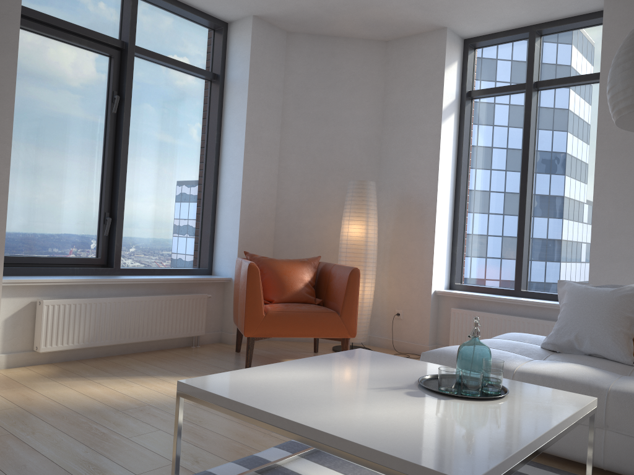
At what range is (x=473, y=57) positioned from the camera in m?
5.31

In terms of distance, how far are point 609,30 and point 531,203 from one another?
1.50 metres

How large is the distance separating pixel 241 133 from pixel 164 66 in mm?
885

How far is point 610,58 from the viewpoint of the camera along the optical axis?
410 centimetres

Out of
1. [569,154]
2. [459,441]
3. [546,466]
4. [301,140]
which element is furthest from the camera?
[301,140]

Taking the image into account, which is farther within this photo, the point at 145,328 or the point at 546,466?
the point at 145,328

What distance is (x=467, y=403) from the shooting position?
1.86 meters

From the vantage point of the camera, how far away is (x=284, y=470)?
226 centimetres

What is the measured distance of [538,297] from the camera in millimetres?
4684

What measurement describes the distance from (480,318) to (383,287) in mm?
991

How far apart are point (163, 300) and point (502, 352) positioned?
2695 mm

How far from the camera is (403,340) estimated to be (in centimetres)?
513

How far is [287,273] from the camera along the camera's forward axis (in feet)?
14.4

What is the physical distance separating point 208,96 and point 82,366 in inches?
107

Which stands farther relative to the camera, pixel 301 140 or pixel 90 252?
pixel 301 140

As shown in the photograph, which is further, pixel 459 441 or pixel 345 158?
pixel 345 158

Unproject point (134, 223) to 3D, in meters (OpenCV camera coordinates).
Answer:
(-1.56, -0.12, 4.68)

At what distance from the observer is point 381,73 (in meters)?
5.41

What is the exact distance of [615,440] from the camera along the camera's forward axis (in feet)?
7.63

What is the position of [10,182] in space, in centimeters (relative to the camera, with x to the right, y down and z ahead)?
(-219, -40, 393)

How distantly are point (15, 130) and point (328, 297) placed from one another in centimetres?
262

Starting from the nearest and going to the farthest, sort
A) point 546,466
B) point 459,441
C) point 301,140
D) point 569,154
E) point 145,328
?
point 459,441, point 546,466, point 145,328, point 569,154, point 301,140

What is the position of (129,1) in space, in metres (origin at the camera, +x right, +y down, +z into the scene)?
(-1.52, -1.92, 4.47)
